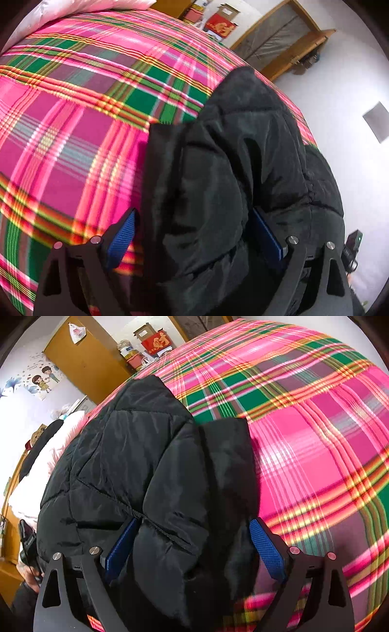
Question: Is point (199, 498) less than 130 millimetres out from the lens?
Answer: Yep

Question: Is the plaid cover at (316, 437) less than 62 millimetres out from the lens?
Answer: Nope

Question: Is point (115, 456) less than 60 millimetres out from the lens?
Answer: Nope

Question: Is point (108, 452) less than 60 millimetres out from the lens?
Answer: Nope

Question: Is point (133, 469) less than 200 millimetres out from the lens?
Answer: Yep

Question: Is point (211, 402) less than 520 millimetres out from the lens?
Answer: Yep

